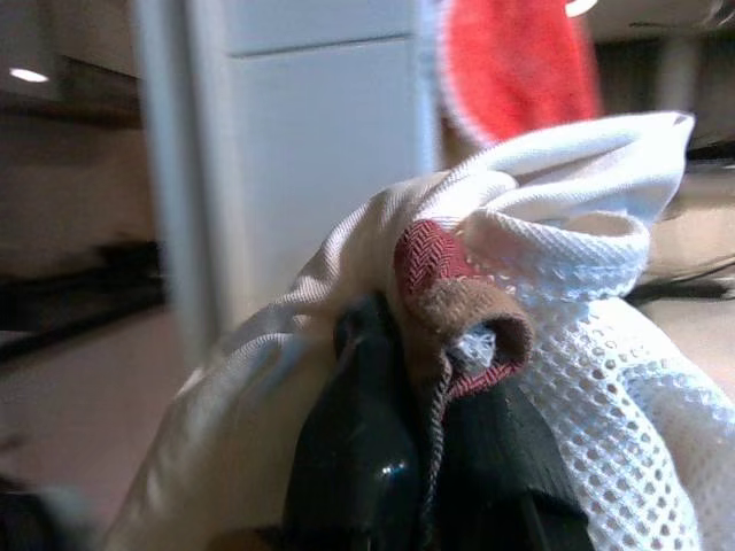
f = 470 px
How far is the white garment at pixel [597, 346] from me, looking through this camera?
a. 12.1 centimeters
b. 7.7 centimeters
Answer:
b. 7.7 centimeters
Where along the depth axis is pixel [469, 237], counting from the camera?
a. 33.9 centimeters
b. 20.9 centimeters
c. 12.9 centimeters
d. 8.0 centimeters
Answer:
d. 8.0 centimeters
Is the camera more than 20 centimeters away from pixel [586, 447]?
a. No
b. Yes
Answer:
a. No
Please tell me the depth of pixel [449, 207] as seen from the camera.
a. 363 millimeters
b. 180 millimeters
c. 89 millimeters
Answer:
c. 89 millimeters
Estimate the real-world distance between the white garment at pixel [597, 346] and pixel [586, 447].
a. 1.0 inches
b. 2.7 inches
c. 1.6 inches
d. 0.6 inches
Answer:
d. 0.6 inches
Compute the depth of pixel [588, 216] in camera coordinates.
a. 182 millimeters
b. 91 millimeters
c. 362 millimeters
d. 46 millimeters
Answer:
b. 91 millimeters
